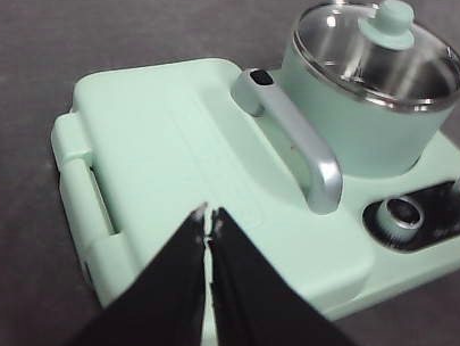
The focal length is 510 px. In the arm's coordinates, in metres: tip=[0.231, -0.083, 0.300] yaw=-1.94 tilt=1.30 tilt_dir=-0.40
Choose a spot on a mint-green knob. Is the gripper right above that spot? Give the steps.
Mint-green knob: pixel (387, 27)
Where the gripper would land: below the image
Gap right in the image ≈ 0.162 m
Gap up in the image ≈ 0.310 m
Image right, in the arm's axes = (cos(yaw), sin(yaw)) = (cos(-1.94), sin(-1.94)) = (-0.361, -0.933)
Image up, in the arm's axes = (-sin(yaw), cos(yaw)) = (0.933, -0.361)
Move = gap right × image right + gap up × image up = 0.162 × (-0.361, -0.933) + 0.310 × (0.933, -0.361) = (0.231, -0.263) m
New position = tip + move = (0.231, -0.083) + (0.231, -0.263) = (0.462, -0.346) m
Distance to move = √(0.231² + (-0.263)²) = 0.350 m
Lined up (within 0.02 m)? 0.350 ≥ 0.02, so no
